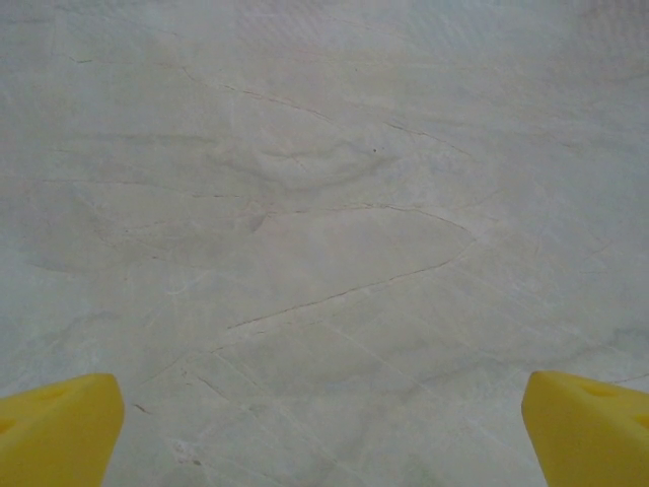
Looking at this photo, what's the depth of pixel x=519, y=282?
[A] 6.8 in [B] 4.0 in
[A]

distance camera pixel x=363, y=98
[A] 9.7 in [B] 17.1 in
[A]

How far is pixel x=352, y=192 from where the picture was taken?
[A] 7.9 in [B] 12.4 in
[A]

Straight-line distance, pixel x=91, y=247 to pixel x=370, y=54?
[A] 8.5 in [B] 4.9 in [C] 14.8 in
[A]

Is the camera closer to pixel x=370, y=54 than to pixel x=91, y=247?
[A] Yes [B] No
[B]

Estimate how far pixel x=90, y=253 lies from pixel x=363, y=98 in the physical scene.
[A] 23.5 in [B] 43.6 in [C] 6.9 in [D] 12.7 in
[C]

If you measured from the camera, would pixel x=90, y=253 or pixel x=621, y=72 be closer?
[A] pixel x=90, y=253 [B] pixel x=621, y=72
[A]

